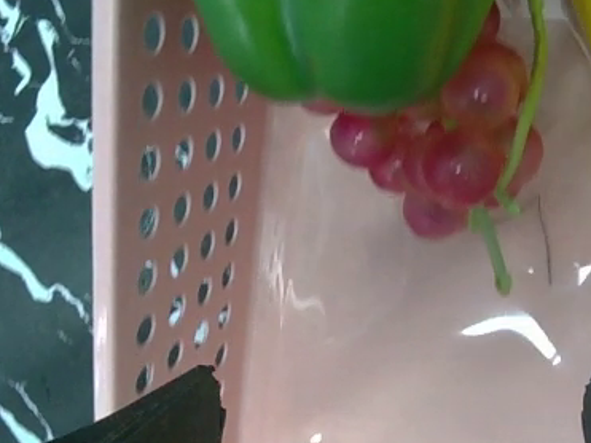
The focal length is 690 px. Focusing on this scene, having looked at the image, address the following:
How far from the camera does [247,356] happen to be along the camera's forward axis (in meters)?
0.258

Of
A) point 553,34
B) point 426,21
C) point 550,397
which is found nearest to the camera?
point 426,21

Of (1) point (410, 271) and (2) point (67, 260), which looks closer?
(1) point (410, 271)

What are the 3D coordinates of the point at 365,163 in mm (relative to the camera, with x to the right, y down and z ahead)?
(20, -16, 192)

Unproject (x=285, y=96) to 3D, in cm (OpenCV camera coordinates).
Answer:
(-0.1, -2.3, 13.7)

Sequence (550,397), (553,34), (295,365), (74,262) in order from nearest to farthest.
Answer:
(553,34)
(550,397)
(295,365)
(74,262)

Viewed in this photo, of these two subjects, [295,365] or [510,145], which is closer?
[510,145]

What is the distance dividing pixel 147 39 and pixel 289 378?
0.457ft

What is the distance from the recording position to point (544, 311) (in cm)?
21.9

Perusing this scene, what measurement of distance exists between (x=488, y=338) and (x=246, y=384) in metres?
0.093

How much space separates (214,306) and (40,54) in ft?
0.351

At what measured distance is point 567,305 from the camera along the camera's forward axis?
0.216 metres

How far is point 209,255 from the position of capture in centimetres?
21.4

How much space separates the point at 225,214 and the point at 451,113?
0.081m

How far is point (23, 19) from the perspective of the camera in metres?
0.256

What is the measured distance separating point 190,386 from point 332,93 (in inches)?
2.37

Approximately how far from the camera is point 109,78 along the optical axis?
154mm

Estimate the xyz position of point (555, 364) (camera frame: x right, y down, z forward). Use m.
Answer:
(0.089, 0.048, 0.223)

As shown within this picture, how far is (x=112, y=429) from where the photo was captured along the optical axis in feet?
0.351

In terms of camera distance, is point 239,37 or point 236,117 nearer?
point 239,37

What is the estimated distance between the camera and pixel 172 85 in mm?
175

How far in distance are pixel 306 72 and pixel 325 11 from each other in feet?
0.044

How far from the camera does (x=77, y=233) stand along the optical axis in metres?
0.272
